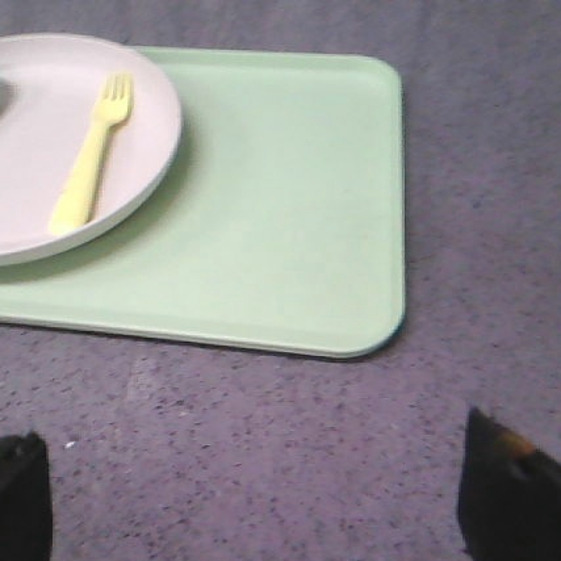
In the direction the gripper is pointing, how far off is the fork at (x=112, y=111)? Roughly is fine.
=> The fork at (x=112, y=111) lies ahead of the gripper tips, along the gripper axis, by 15 in.
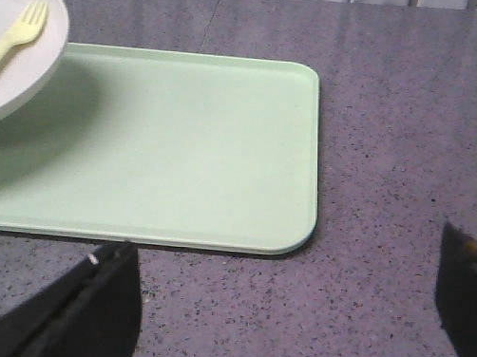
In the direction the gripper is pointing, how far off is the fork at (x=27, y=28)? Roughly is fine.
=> The fork at (x=27, y=28) lies ahead of the gripper tips, along the gripper axis, by 13 in.
